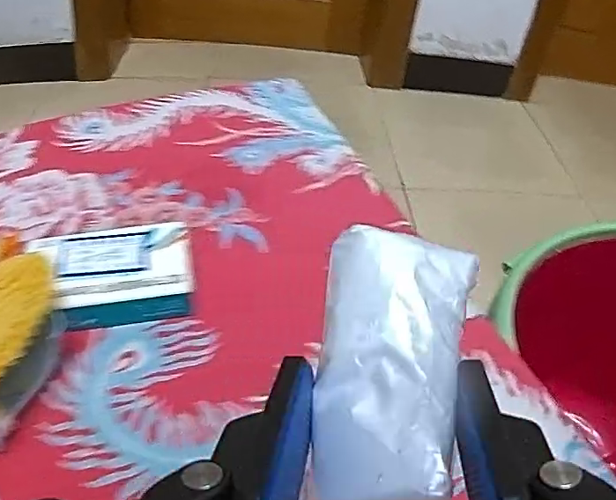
* **true distance the surface at (x=357, y=299) to the surface at (x=184, y=253) (mm):** 165
* **the surface at (x=59, y=401) depth from viewpoint (mm):** 226
* **est. distance the surface at (x=332, y=280) to the surface at (x=367, y=354) (mm):** 22
* **depth to the surface at (x=184, y=253) (mm):** 271
* **distance camera to the surface at (x=332, y=280) (mm):** 131
* **the surface at (x=357, y=299) depth (mm):** 123
